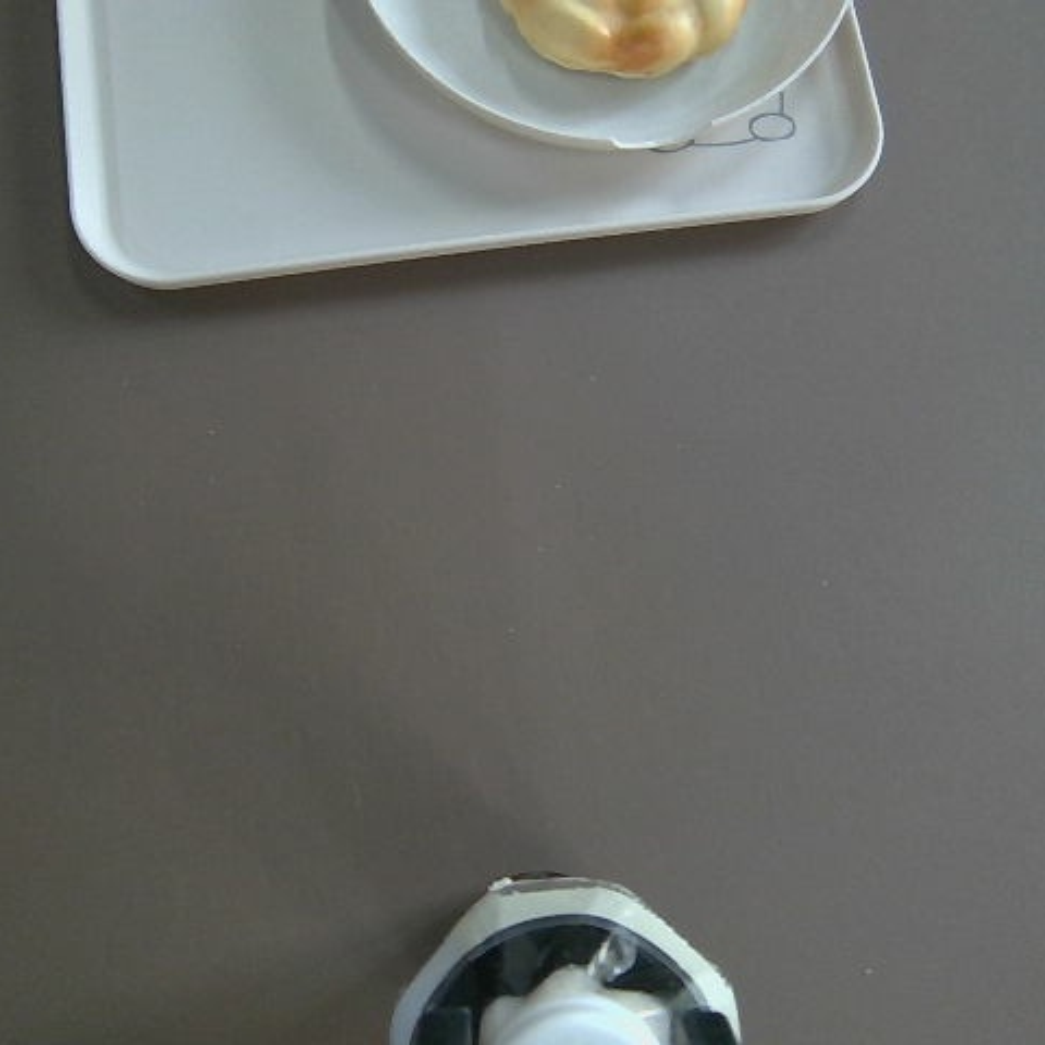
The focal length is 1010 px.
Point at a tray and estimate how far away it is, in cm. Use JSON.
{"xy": [253, 140], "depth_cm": 38.9}
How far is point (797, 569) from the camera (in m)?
0.368
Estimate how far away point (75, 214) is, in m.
0.371
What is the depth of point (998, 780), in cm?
35.6
